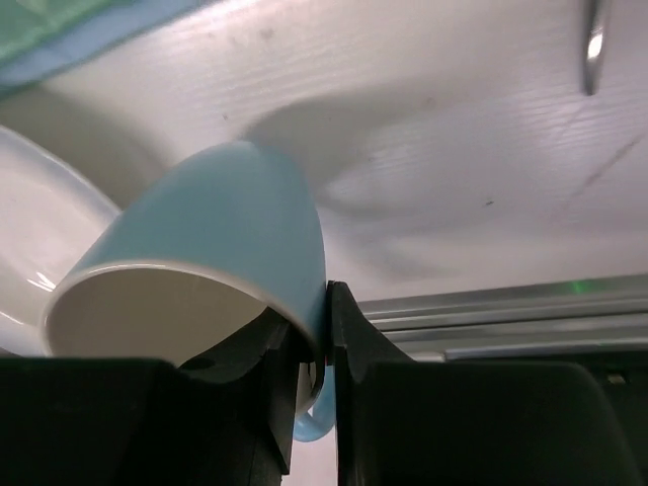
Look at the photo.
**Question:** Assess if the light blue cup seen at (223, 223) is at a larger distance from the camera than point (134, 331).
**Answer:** no

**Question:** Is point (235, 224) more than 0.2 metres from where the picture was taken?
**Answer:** no

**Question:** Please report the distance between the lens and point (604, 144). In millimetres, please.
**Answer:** 179

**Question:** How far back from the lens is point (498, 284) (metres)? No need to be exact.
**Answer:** 0.24

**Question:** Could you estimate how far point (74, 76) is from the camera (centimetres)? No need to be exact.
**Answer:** 20

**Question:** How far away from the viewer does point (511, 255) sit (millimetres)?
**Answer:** 223

